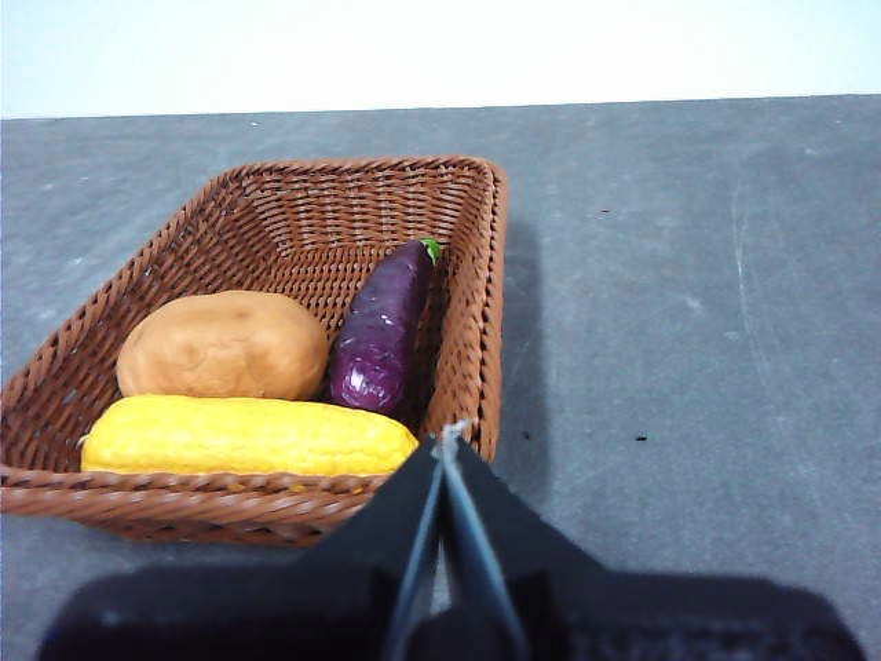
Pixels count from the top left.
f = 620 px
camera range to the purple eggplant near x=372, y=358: 263 mm
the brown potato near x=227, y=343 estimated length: 85 mm
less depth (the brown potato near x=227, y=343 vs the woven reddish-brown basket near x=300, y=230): The brown potato
